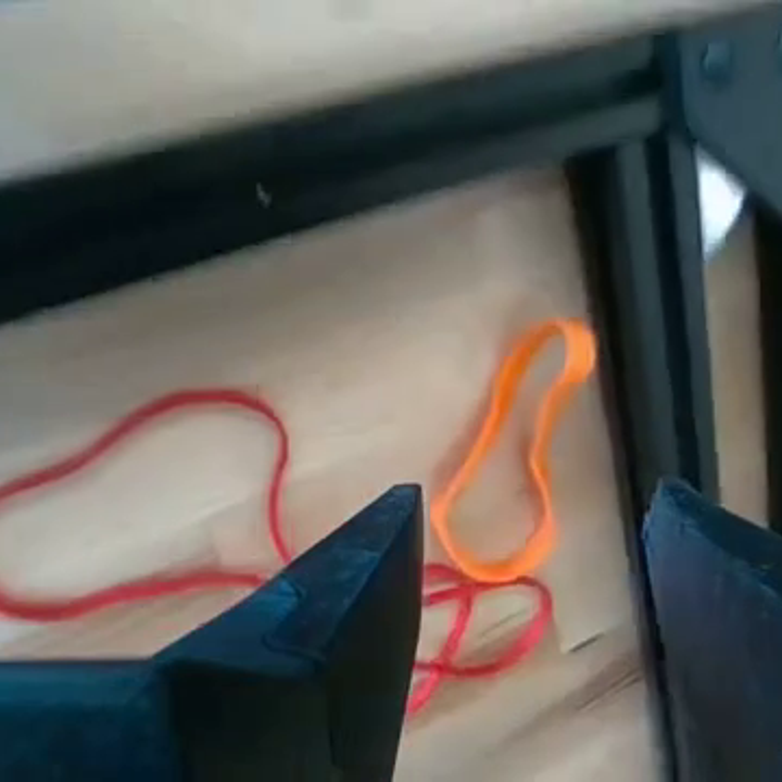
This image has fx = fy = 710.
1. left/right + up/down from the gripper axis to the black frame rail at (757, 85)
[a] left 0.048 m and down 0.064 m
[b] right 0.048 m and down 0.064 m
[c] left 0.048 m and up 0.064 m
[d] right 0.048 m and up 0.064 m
[d]
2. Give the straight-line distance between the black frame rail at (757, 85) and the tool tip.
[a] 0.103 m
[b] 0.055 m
[a]
